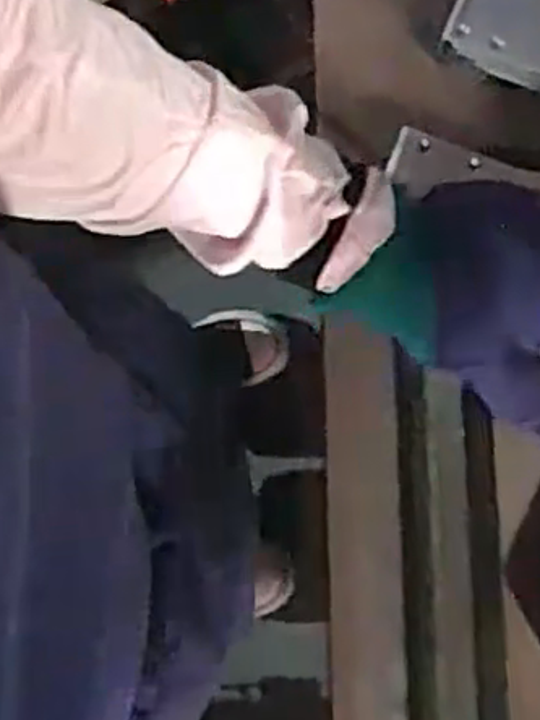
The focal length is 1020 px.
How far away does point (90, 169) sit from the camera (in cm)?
40.9

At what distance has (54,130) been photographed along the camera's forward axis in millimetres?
392

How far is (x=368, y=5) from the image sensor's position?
65.4cm

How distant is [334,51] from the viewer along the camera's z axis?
0.669 m

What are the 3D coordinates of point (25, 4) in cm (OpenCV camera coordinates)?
(-9.0, -13.1, 36.3)

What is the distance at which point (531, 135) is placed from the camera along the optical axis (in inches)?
26.16

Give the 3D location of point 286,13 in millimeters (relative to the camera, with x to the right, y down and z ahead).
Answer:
(11, -255, 722)

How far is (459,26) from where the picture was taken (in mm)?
584

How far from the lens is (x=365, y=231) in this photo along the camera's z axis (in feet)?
1.437

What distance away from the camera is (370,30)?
661 millimetres

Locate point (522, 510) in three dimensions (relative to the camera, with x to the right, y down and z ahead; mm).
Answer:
(134, 77, 557)

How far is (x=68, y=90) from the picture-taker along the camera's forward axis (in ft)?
1.242
